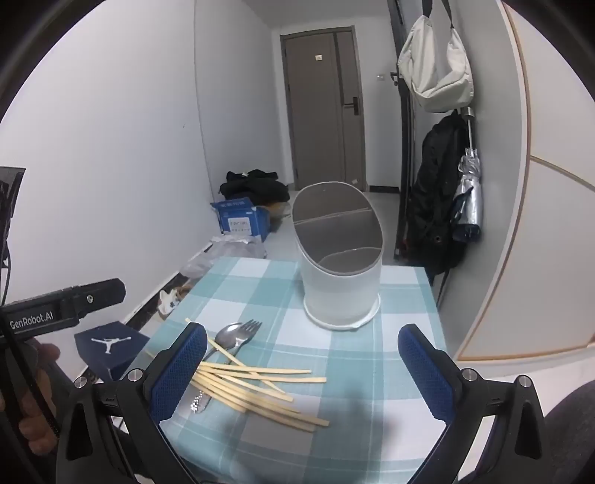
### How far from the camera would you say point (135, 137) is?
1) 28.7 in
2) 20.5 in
1

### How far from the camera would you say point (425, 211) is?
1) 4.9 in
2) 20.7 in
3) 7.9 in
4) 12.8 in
2

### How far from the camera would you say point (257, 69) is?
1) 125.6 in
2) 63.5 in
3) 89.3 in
2

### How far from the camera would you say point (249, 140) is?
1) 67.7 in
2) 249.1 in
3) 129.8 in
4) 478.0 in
1

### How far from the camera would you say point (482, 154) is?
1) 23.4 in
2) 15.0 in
2

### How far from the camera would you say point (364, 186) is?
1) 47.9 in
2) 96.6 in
2

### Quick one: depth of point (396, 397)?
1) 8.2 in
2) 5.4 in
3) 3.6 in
1

